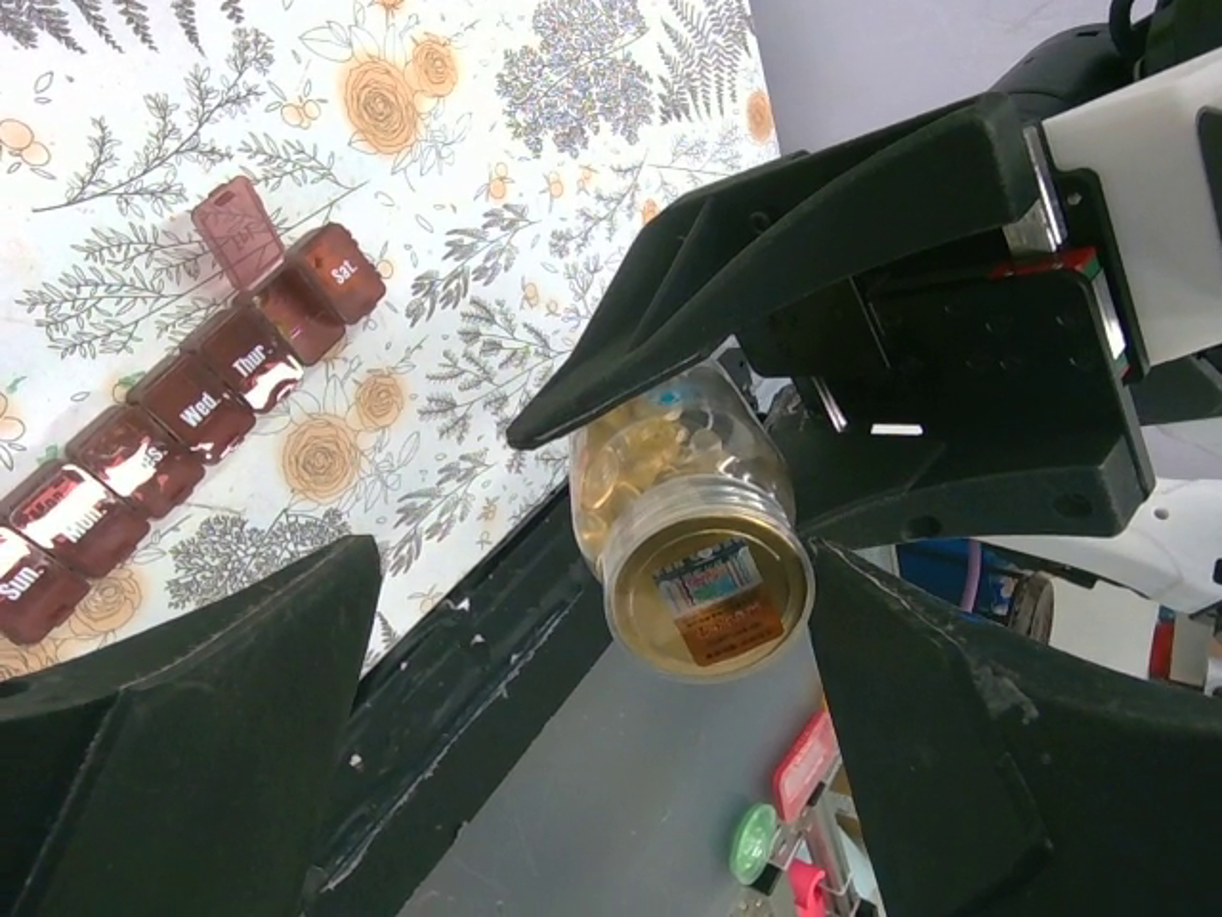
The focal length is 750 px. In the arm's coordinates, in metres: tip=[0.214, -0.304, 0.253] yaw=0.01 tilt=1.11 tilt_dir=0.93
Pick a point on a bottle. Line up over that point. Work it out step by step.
Bottle: pixel (680, 491)
Where the gripper would land: (589, 555)
Error right in the image ≈ 0.005 m
Error up in the image ≈ 0.014 m
Image right, in the arm's axes = (cos(yaw), sin(yaw)) = (cos(0.01), sin(0.01)) = (1.000, 0.010)
Image up, in the arm's axes = (-sin(yaw), cos(yaw)) = (-0.010, 1.000)
Move = error right * image right + error up * image up = 0.005 * (1.000, 0.010) + 0.014 * (-0.010, 1.000) = (0.005, 0.014) m
Goal = tip + move = (0.214, -0.304) + (0.005, 0.014) = (0.219, -0.290) m
Length of the move = sqrt(0.005^2 + 0.014^2) = 0.015 m
Lined up already (within 0.02 m)? 0.015 < 0.02, so yes
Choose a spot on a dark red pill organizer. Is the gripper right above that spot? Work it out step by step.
Dark red pill organizer: pixel (73, 520)
Where the gripper would land: (589, 555)
Error right in the image ≈ -0.032 m
Error up in the image ≈ -0.011 m (as if seen from straight overhead; perspective puts the point's pixel above the landing spot)
Image right, in the arm's axes = (cos(yaw), sin(yaw)) = (cos(0.01), sin(0.01)) = (1.000, 0.010)
Image up, in the arm's axes = (-sin(yaw), cos(yaw)) = (-0.010, 1.000)
Move = error right * image right + error up * image up = -0.032 * (1.000, 0.010) + (-0.011) * (-0.010, 1.000) = (-0.032, -0.011) m
Goal = tip + move = (0.214, -0.304) + (-0.032, -0.011) = (0.182, -0.315) m
Length of the move = sqrt((-0.032)^2 + (-0.011)^2) = 0.034 m
Lined up (within 0.02 m)? 0.034 >= 0.02, so no
